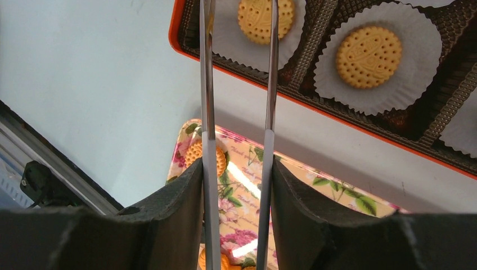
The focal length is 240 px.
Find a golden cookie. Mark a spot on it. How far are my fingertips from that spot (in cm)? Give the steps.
Where the fingertips would meet: pixel (237, 162), depth ≈ 14.9 cm
Golden cookie: pixel (368, 55), depth ≈ 19.2 cm
Forward = object depth − fingertip depth = 19.2 − 14.9 = 4.3 cm
Right of the fingertips ≈ 10.4 cm
Down from the fingertips ≈ -8.0 cm
Total distance = √(forward² + right² + down²) = √(4.3² + 10.4² + (-8.0)²) = 13.8 cm
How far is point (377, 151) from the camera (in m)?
0.23
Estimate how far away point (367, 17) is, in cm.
18.5
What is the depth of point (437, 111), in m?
0.17
